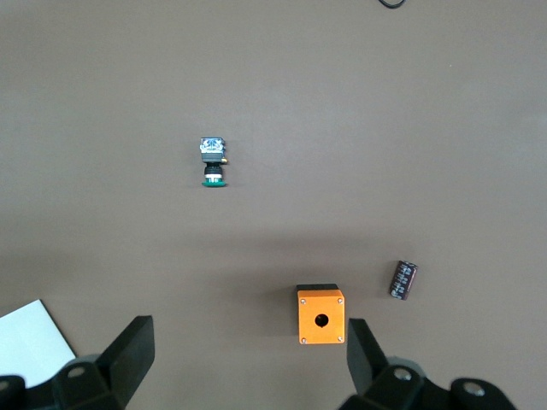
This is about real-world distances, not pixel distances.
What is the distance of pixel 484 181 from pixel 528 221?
10.7cm

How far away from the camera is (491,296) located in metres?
0.581

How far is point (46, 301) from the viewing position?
58.5cm

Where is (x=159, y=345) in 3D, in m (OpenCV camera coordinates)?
(-0.210, 0.251, 0.592)

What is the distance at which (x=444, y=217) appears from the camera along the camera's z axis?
567 mm

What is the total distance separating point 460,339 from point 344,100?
471 millimetres

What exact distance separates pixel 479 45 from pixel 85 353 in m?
0.864

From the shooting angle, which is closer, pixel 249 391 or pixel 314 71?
pixel 314 71

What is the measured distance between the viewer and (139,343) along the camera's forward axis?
0.135 metres

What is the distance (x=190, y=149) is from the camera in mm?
557

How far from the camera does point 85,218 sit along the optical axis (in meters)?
0.570

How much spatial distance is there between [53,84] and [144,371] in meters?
0.583

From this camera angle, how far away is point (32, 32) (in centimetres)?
53.9

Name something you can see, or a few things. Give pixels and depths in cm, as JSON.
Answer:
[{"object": "green-capped button", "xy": [213, 162], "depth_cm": 54.2}, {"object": "black cylinder", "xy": [403, 279], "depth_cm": 55.5}]

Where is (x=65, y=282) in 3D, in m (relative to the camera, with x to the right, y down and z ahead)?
(-0.373, 0.135, 0.582)

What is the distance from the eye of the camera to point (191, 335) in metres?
0.590
